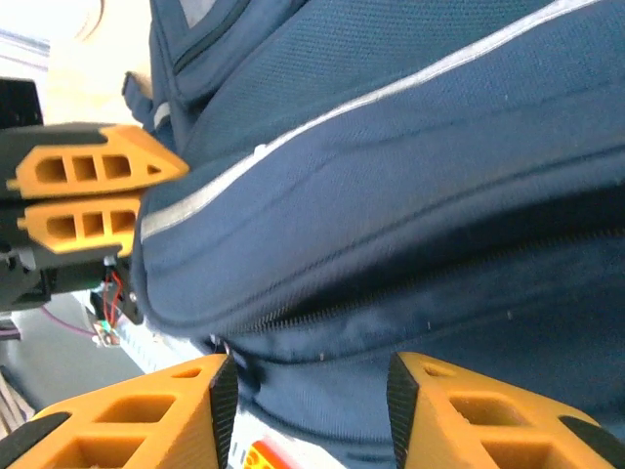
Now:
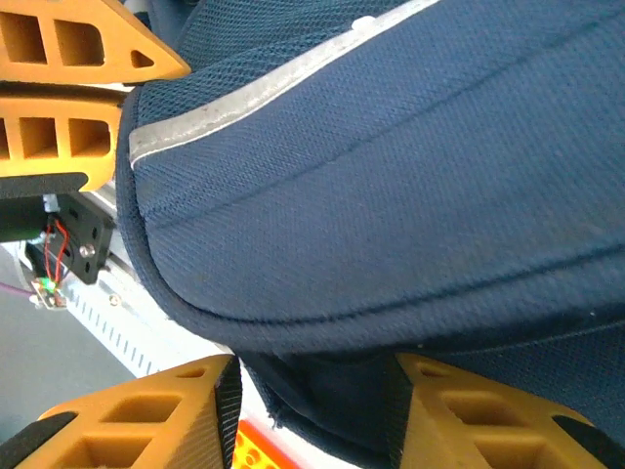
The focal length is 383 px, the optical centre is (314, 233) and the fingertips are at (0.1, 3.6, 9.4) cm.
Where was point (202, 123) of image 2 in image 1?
[179, 212]
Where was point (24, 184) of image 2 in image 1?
[85, 253]
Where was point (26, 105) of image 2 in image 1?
[86, 205]
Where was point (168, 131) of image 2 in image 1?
[161, 218]
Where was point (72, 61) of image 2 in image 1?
[112, 176]
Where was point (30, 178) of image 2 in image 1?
[88, 249]
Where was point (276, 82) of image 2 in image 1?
[215, 188]
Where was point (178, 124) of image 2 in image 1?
[166, 213]
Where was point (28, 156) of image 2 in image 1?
[87, 236]
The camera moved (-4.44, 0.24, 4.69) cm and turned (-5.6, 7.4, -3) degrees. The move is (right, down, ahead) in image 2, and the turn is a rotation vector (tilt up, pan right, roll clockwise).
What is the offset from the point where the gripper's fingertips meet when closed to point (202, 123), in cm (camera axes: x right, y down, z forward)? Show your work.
Same point in image 1: (179, 212)
Lens distortion: small
Without the rotation = (179, 212) rotated by (5.6, -7.4, 3) degrees = (121, 163)
Parallax in x = 121 - 202 = -81 px
Pixels from centre = 121 - 314 = -193 px
Depth = (focal length * move right - pixels from centre * move ahead) / parallax = (383 * (-4.44) - (-193) * 4.69) / (-81) = (-1700.52 - (-905.17)) / (-81) = -795.35 / (-81) = 9.8 cm
Right of the camera = (x - centre x) * depth / focal length = (202 - 314) * 9.8 / 383 = -2.9 cm
Down from the camera = (y - centre y) * depth / focal length = (123 - 233) * 9.8 / 383 = -2.8 cm
From the fingertips = (right, down, depth) - fingertips = (-2.9, -2.8, 9.8) - (0.1, 3.6, 9.4) = (-3.0, -6.4, 0.4) cm
Would closing now pinch that exact spot? no
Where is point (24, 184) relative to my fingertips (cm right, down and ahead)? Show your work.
Same point in image 1: (85, 253)
Lens distortion: too large to triangulate
Depth by eye ~ 10.0 cm
Right of the camera = (x - centre x) * depth / focal length = (24 - 314) * 10.0 / 383 = -7.6 cm
Down from the camera = (y - centre y) * depth / focal length = (184 - 233) * 10.0 / 383 = -1.3 cm
From the fingertips = (right, down, depth) - fingertips = (-7.6, -1.3, 10.0) - (0.1, 3.6, 9.4) = (-7.7, -4.9, 0.6) cm
Would closing now pinch that exact spot? no
